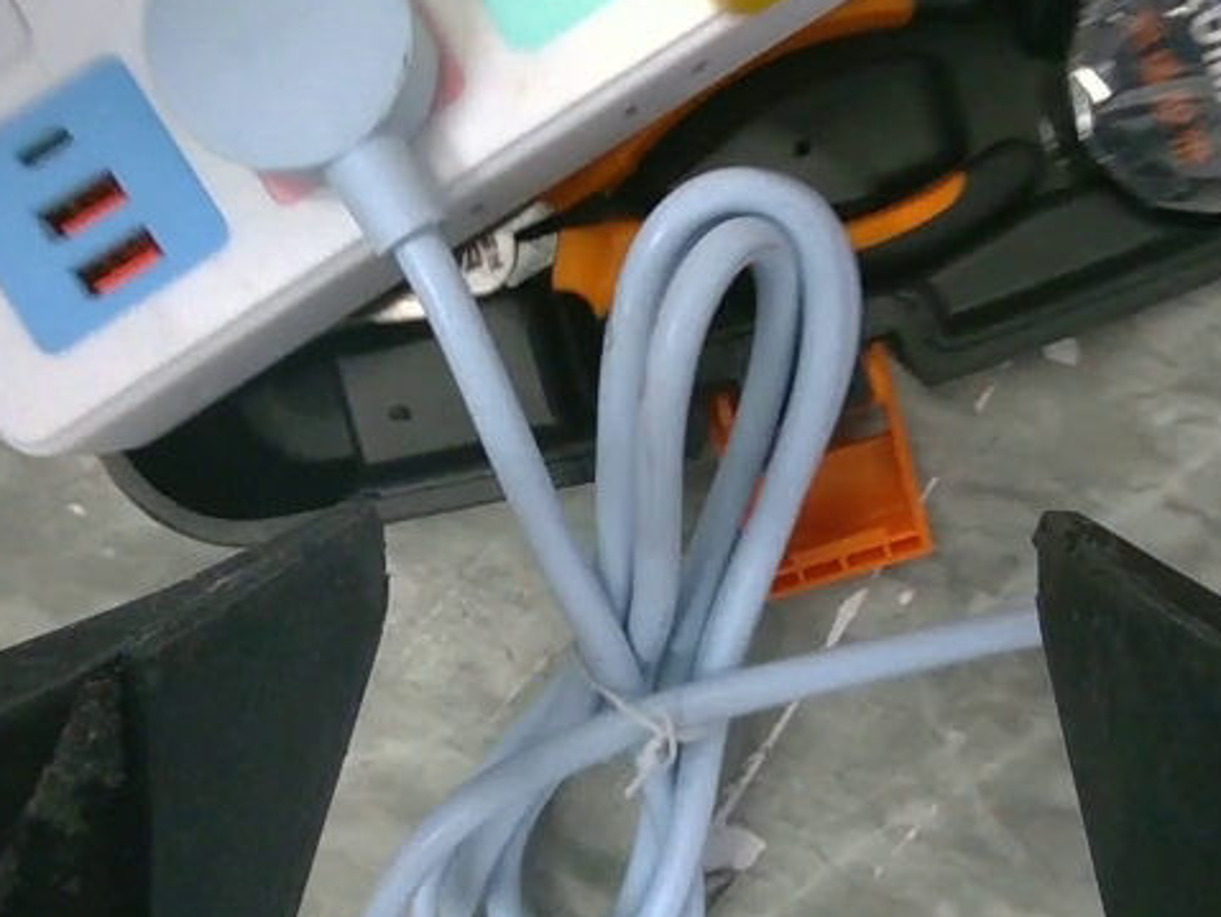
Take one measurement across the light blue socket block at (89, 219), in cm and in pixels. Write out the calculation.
Physical size ~ 3.3 cm
Endpoints: (22, 114), (142, 301)
Size in the image = sqrt((142 - 22)**2 + (301 - 114)**2) = 222 px
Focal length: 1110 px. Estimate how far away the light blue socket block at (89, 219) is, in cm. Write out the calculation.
Depth = focal length * physical size / size in the image = 1110 * 3.3 / 222 = 16.5 cm
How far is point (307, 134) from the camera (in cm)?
14.8
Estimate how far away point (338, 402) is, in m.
0.206
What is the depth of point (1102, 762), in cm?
11.9
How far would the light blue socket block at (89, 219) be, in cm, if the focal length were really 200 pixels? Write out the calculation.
Depth = focal length * physical size / size in the image = 200 * 3.3 / 222 = 3.0 cm
